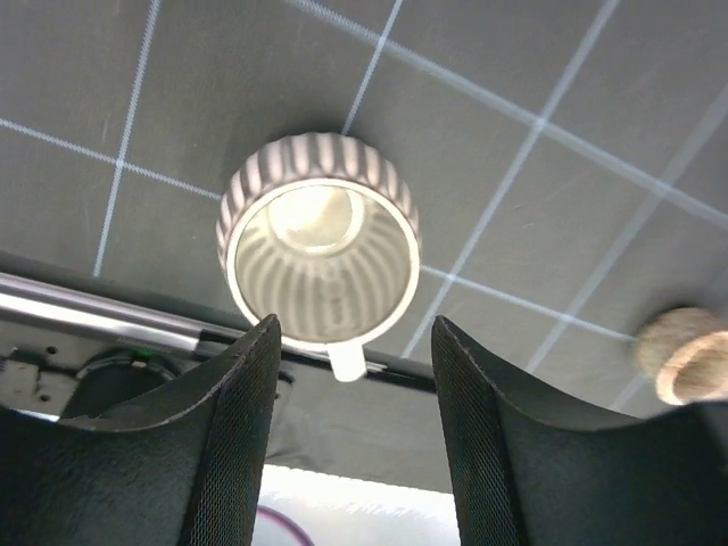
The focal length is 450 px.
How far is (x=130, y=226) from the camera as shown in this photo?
252 mm

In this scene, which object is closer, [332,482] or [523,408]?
[523,408]

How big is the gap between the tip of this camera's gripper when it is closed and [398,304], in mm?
65

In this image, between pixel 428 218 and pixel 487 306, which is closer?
pixel 428 218

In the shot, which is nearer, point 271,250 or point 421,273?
point 271,250

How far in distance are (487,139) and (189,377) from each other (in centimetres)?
22.1

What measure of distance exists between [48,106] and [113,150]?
3.3 cm

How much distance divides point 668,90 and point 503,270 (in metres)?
0.143

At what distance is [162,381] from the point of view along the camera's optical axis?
0.277 m

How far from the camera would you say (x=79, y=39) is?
0.677 ft

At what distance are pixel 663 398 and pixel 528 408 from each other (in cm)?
33.6

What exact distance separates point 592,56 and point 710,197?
0.465 ft

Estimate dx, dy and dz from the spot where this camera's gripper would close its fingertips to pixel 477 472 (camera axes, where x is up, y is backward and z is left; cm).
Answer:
(-2.4, 5.4, -2.7)

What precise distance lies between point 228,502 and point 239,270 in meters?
0.121

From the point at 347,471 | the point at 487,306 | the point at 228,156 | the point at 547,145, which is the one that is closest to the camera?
the point at 228,156

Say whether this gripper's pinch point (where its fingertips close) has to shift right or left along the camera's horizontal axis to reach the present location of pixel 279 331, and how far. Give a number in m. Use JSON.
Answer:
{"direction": "left", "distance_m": 0.026}

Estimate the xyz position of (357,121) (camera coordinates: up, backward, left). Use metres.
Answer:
(0.084, -0.244, 0.004)

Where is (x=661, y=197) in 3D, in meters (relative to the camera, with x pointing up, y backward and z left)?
(0.053, -0.297, -0.199)

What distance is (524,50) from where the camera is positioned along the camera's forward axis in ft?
0.784

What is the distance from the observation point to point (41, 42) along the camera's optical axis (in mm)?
205

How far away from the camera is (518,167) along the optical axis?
271 millimetres

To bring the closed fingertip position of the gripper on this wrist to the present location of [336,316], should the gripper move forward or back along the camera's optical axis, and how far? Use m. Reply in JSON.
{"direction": "forward", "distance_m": 0.086}

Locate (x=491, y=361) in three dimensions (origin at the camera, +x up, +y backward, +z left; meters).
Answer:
(-0.020, -0.106, -0.030)

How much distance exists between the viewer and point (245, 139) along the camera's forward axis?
0.784ft

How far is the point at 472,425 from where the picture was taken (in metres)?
0.099

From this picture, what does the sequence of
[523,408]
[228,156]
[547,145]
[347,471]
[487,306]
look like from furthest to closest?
1. [347,471]
2. [487,306]
3. [547,145]
4. [228,156]
5. [523,408]

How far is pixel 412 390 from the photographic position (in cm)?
34.2
